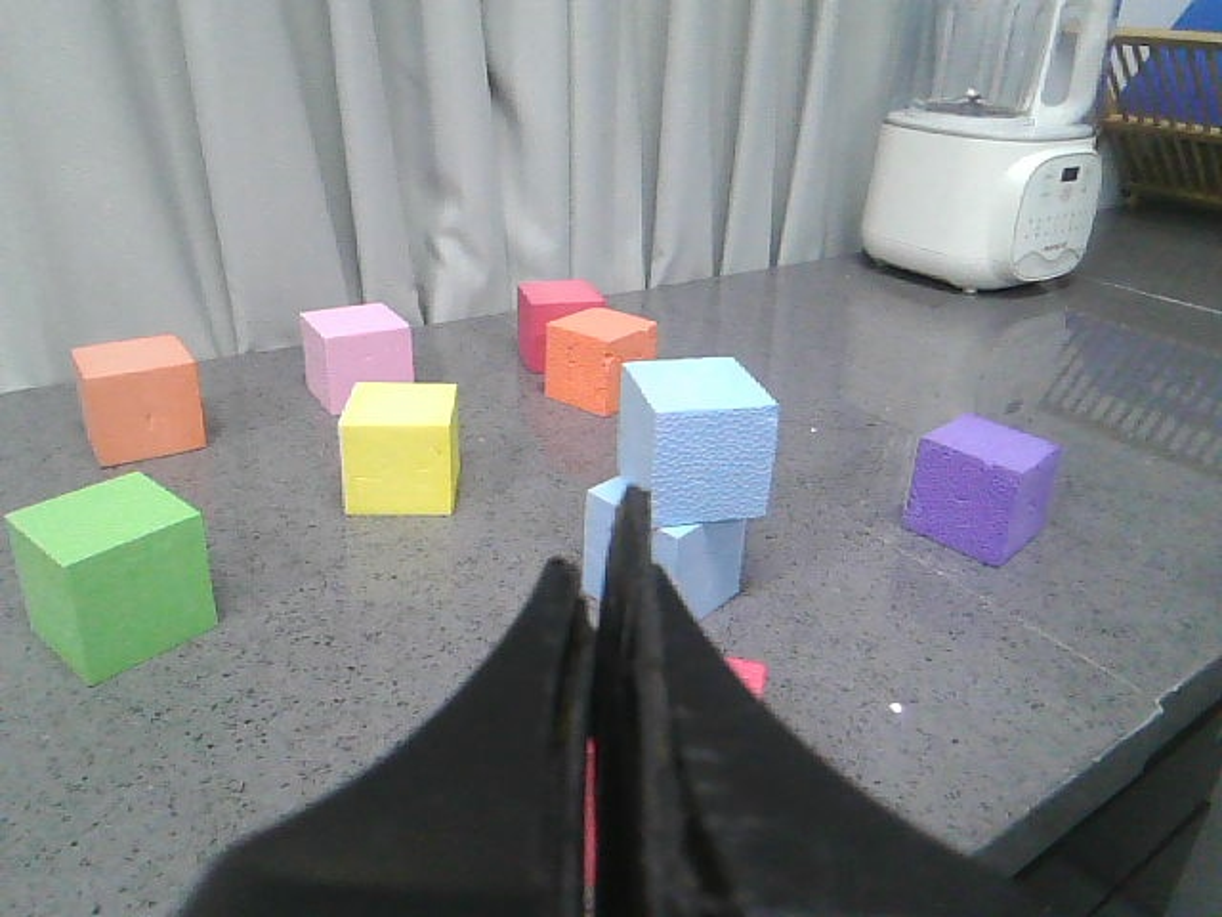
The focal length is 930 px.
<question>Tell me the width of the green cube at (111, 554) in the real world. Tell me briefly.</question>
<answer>Roughly 0.083 m.</answer>
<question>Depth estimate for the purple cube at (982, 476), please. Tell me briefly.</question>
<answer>About 0.522 m.</answer>
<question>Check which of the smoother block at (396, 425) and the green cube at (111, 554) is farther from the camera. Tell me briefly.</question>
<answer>Farther: the smoother block</answer>
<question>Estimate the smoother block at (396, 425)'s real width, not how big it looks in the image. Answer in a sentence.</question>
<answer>That'd be about 0.066 m.</answer>
